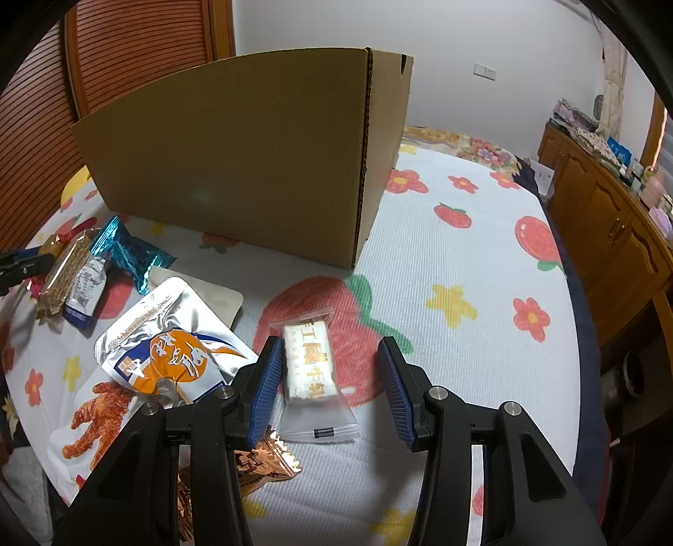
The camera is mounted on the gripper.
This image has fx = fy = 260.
So how far is the white rectangular bar near 309,363 from the surface at 263,423? Use cm. Leave out the unit.

3.9

Looking at this photo, what's the depth of the surface at 437,227? Use cm. Leave out the unit.

19.0

Need to know the nearer one: the white rectangular bar near 309,363 or the surface at 263,423.

surface at 263,423

Does the surface at 269,155 lie beyond 7 cm of the camera? Reply YES or NO.

YES.

Q: distance between the surface at 443,416 and the surface at 269,155? Use cm. Leave out the unit.

12.8

Given the surface at 443,416 and the surface at 165,90, return the one closer to the camera.

surface at 443,416

